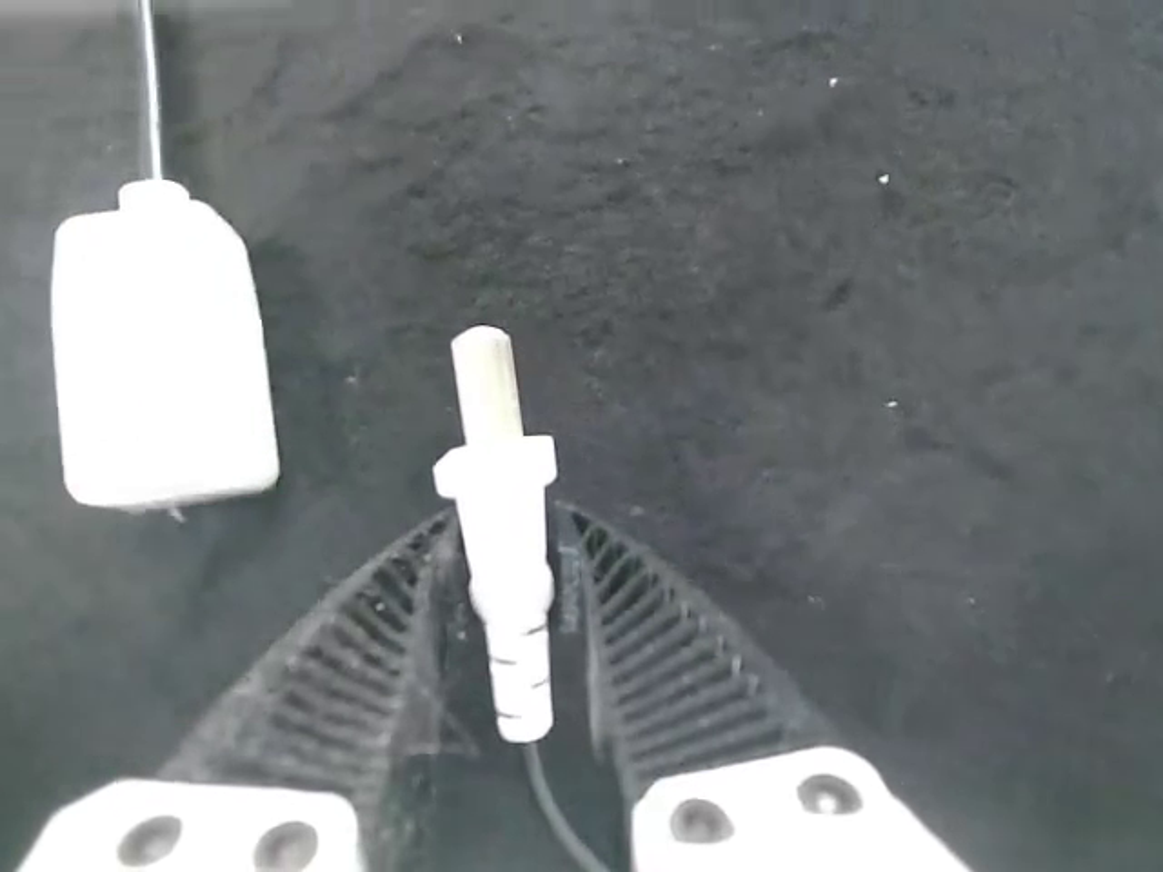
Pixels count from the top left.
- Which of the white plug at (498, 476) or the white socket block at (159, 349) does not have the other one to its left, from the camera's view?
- the white socket block
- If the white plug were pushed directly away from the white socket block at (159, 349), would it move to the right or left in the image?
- right
